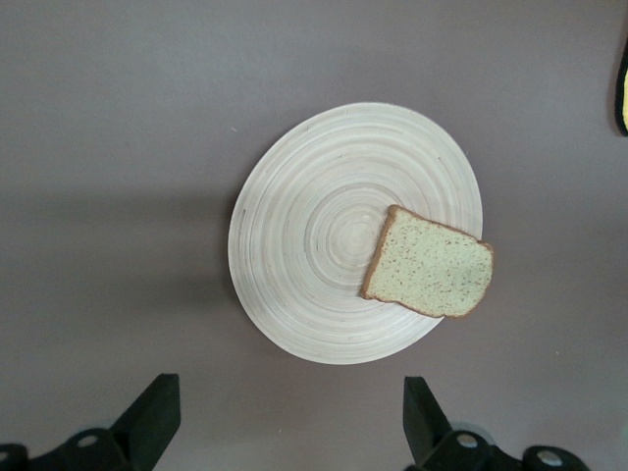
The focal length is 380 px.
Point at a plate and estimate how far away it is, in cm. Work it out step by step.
Pixel: (312, 203)
Endpoints: (293, 353), (410, 110)
Size in pixels = √((410 − 293)² + (353 − 110)²) = 270 px
True size ≈ 29.7 cm
Depth = focal length × true size / size in pixels = 380 × 29.7 / 270 = 41.8 cm
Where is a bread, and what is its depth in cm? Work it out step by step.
Pixel: (433, 269)
Endpoints: (376, 250), (485, 288)
Size in pixels = √((485 − 376)² + (288 − 250)²) = 115 px
True size ≈ 14.0 cm
Depth = focal length × true size / size in pixels = 380 × 14.0 / 115 = 46.3 cm
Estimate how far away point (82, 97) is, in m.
0.34
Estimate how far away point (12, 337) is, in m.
0.38
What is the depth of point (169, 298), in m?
0.41
